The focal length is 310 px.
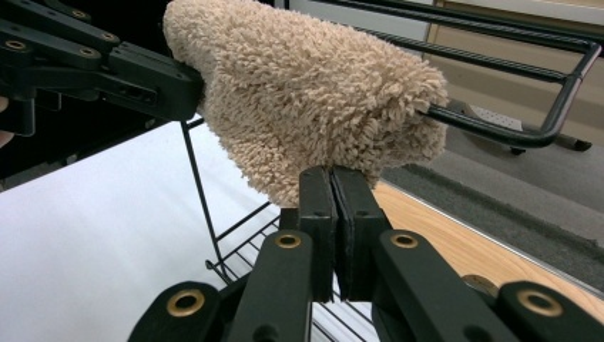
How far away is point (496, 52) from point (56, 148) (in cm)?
185.6

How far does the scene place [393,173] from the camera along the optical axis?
1.434 meters

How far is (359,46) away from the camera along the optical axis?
98 mm

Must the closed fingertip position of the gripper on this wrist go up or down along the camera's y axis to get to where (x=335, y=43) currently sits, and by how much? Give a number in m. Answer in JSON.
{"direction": "up", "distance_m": 0.048}

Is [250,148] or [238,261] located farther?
[238,261]

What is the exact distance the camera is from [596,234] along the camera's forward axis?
1163 mm

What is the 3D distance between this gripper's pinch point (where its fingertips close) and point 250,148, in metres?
0.037

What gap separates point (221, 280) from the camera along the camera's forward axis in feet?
1.103

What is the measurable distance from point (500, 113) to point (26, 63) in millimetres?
1421

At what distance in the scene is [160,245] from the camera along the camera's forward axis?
0.370 meters

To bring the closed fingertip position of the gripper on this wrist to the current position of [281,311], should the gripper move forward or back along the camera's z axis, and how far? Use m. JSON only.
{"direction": "back", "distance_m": 0.063}

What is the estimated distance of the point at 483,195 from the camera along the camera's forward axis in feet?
4.336

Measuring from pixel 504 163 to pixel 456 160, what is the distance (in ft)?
0.744

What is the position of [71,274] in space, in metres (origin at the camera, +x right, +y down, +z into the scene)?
(-0.254, 0.115, 0.340)

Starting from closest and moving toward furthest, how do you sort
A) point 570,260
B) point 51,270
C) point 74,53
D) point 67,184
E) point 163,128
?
point 74,53
point 51,270
point 67,184
point 163,128
point 570,260

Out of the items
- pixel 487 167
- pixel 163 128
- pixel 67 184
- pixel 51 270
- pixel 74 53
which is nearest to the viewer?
pixel 74 53

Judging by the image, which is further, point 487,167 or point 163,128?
point 487,167

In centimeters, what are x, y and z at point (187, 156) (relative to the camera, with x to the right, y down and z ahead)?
(-18.6, -2.4, 50.5)

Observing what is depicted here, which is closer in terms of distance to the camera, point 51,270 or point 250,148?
point 250,148

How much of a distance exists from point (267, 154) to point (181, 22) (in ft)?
0.247

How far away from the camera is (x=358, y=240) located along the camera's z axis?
0.243 ft

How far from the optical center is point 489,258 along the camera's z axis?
14.88 inches

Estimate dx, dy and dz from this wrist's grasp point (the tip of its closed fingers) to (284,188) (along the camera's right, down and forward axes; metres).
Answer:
(-0.015, 0.000, 0.005)

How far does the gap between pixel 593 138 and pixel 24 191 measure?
5.020ft

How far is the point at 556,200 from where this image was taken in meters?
1.299

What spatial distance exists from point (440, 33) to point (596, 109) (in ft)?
1.882

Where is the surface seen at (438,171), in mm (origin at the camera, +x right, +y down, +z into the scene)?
(639, 5, 1446)
